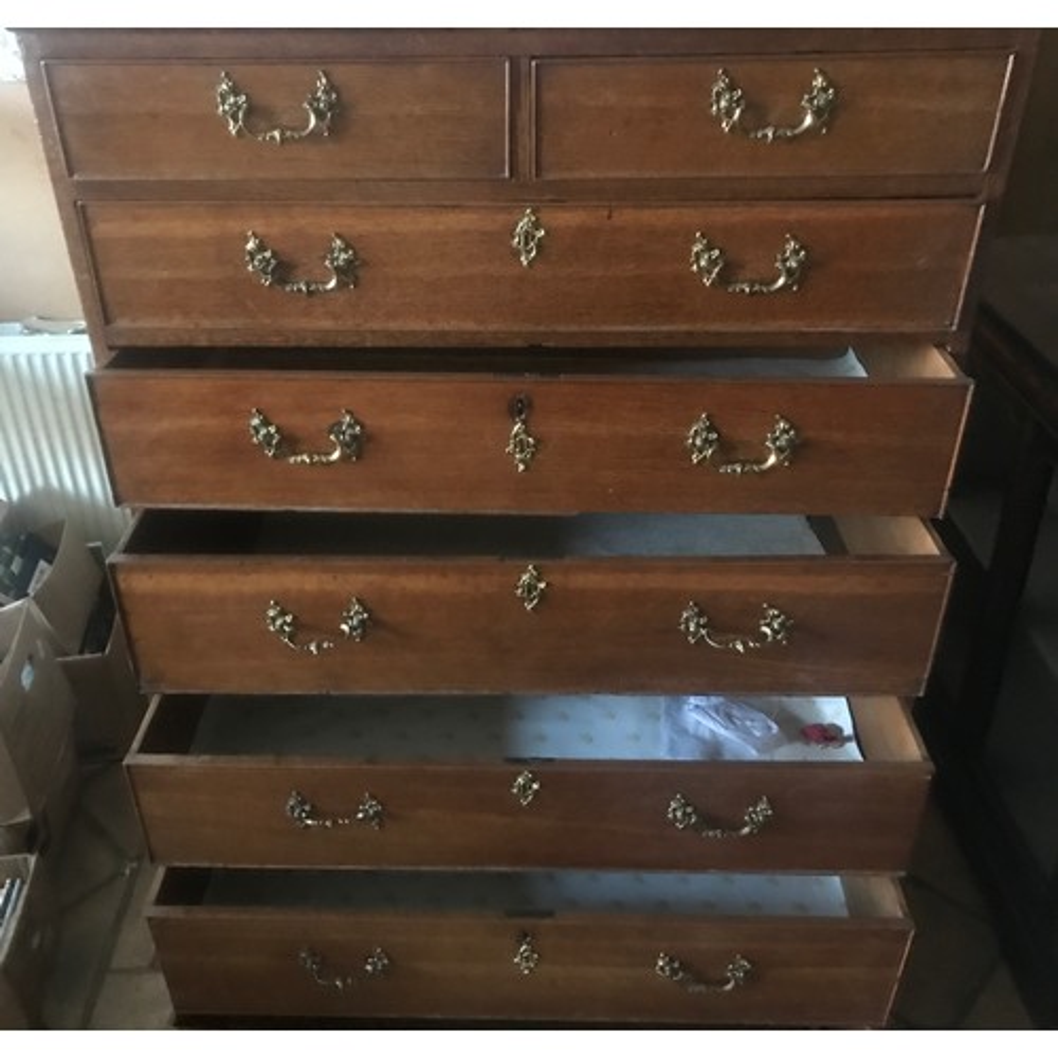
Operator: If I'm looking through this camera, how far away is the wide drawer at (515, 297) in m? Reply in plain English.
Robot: The camera is separated from the wide drawer at (515, 297) by 2.29 metres.
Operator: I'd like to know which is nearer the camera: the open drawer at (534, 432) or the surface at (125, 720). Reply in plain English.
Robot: Looking at the open drawer at (534, 432) and the surface at (125, 720), the camera sits closer to the open drawer at (534, 432).
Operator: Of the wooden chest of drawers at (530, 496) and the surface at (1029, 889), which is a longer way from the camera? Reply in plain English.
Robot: In this photo, of the wooden chest of drawers at (530, 496) and the surface at (1029, 889), the more distant one is the surface at (1029, 889).
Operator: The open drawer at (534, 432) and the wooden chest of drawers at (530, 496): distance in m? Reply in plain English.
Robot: As the crow flies, the open drawer at (534, 432) to the wooden chest of drawers at (530, 496) is 0.09 metres.
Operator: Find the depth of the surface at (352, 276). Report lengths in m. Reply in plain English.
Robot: The depth of the surface at (352, 276) is 2.28 metres.
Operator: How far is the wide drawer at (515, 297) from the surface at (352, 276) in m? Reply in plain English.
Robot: The real-world distance between the wide drawer at (515, 297) and the surface at (352, 276) is approximately 0.19 metres.
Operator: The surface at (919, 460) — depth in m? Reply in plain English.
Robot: Looking through the camera, the surface at (919, 460) is about 2.35 metres away.
